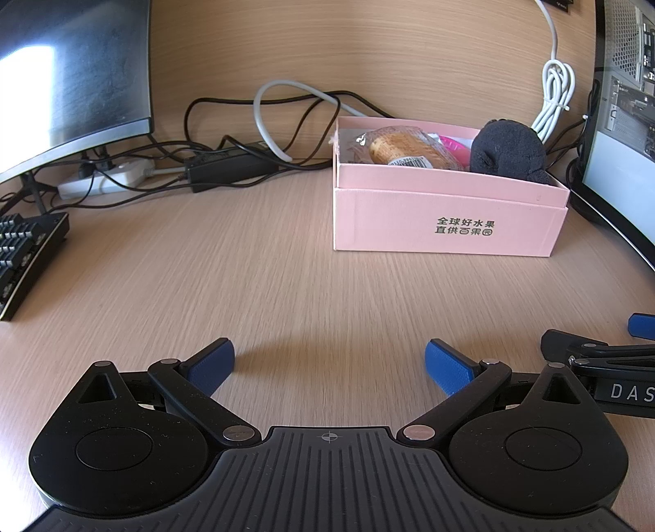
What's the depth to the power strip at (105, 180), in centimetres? 33.6cm
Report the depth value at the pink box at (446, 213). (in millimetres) 199mm
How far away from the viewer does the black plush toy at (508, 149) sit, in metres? 0.188m
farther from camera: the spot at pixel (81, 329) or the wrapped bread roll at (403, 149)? the wrapped bread roll at (403, 149)
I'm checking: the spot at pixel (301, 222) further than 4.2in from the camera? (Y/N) Y
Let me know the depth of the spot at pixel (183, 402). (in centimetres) 7.0cm
